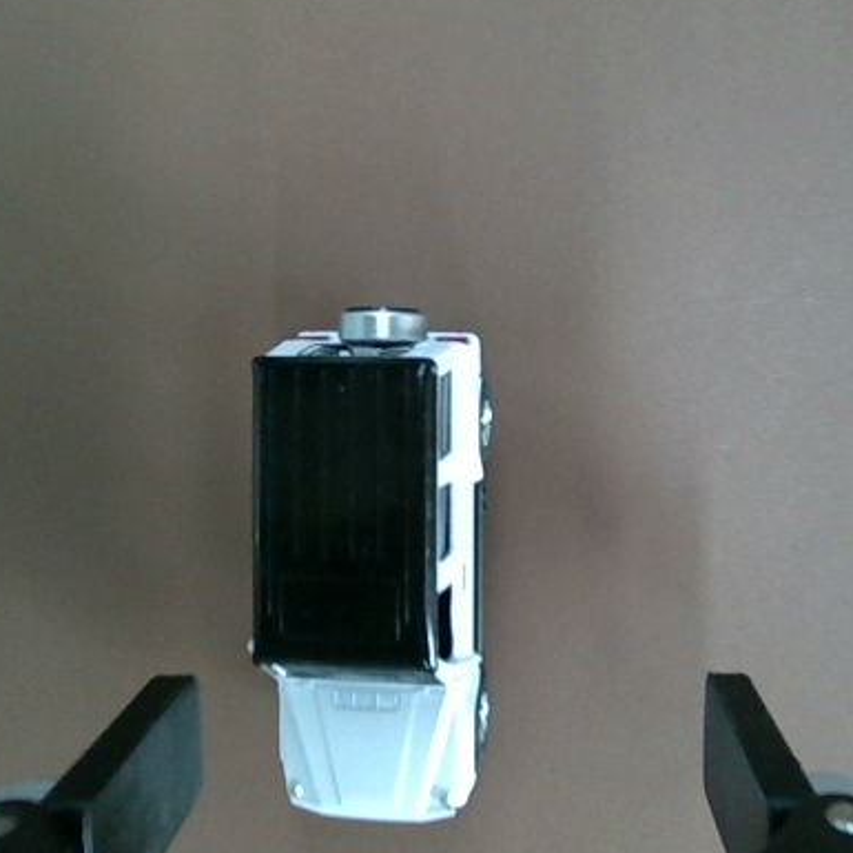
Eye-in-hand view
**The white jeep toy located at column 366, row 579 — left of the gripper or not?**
Yes.

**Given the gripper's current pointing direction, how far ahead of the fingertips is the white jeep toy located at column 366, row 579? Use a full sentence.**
The forward offset of the white jeep toy located at column 366, row 579 from the gripper's fingertips along the approach axis is 3 centimeters.

